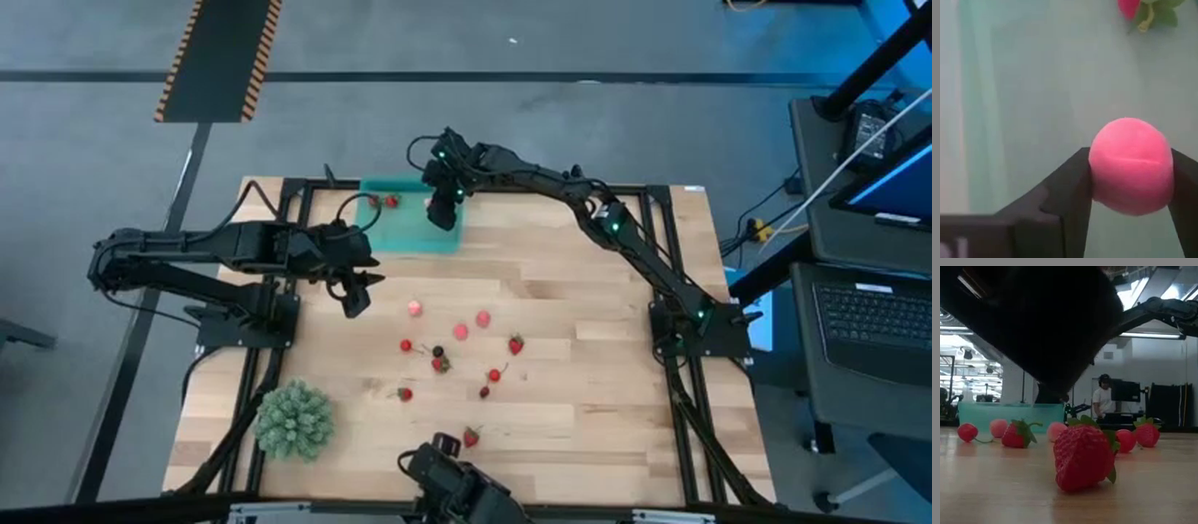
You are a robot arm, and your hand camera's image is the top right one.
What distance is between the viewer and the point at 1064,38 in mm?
183

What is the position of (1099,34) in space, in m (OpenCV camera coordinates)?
(0.021, -0.063, 0.177)

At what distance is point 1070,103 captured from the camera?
0.171 metres

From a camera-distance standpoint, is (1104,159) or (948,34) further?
(948,34)

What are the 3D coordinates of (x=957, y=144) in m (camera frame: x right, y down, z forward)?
(-0.071, 0.010, 0.184)

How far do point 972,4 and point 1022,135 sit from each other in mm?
113

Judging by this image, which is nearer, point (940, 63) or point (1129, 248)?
point (1129, 248)

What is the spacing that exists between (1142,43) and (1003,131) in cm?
10.5

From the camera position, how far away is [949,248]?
0.121 ft

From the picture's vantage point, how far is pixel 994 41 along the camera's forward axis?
196 mm

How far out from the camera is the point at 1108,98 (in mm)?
165

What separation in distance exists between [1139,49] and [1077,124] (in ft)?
0.204

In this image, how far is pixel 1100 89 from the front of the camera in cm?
16.8

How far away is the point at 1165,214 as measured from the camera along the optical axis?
0.467ft

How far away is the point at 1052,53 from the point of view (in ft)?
0.598

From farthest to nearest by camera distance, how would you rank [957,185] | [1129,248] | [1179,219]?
[957,185], [1129,248], [1179,219]

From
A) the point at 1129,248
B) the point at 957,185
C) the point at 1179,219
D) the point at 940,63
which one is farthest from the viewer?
the point at 940,63

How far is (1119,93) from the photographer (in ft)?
0.538

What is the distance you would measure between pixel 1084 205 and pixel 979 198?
0.106 m

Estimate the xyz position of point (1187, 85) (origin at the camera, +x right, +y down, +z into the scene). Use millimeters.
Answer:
(71, -26, 154)

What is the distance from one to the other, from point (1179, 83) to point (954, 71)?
0.153 m

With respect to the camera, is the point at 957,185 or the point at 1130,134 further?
the point at 957,185

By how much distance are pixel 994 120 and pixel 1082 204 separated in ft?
0.375
